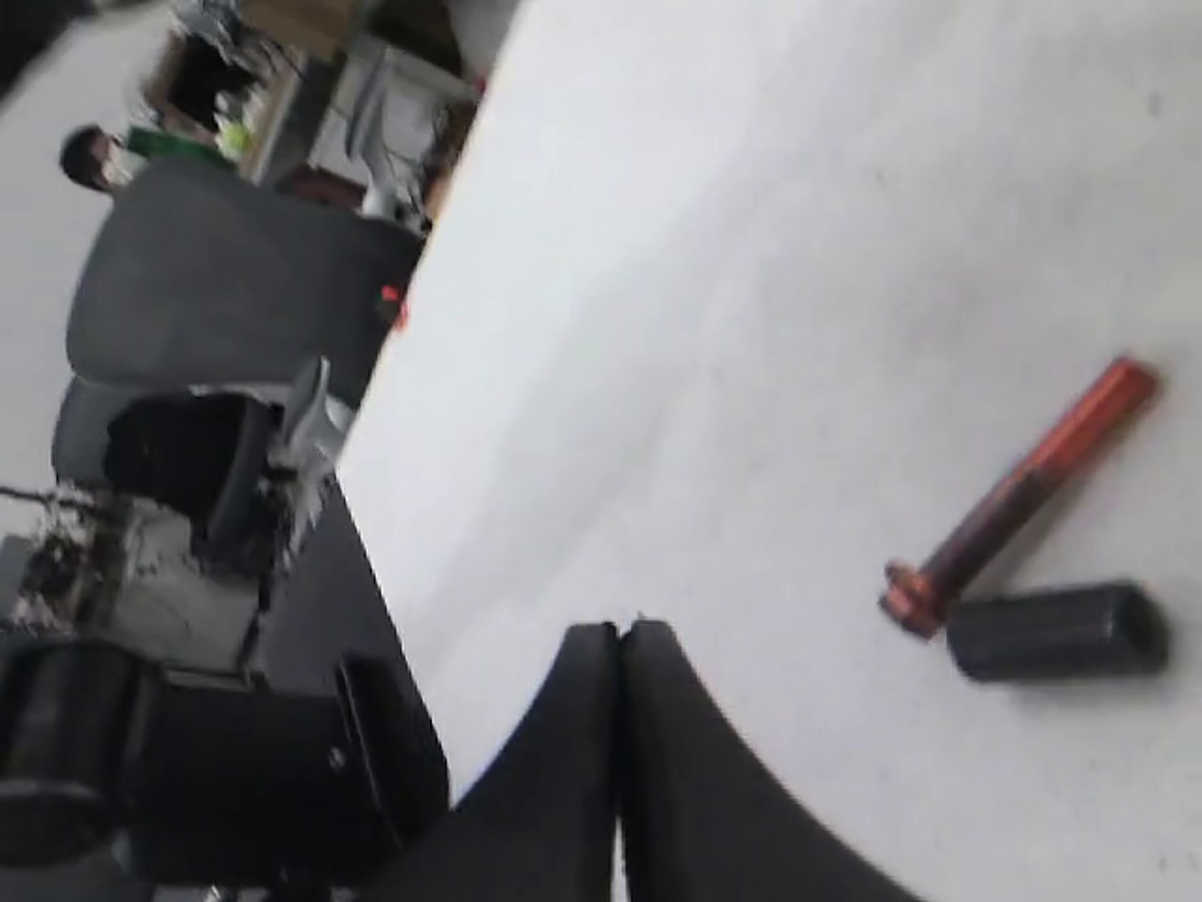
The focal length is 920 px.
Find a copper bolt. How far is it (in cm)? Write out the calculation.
Location: (921, 596)
Opposite edges: (894, 619), (1130, 359)
Span in the image = sqrt((1130 - 894)^2 + (619 - 359)^2) = 351 px
Real span ≈ 7.0 cm
Depth = focal length * real span / span in the image = 920 * 7.0 / 351 = 18.3 cm
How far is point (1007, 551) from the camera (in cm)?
19.4
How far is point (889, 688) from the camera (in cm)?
20.8
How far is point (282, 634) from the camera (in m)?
0.63
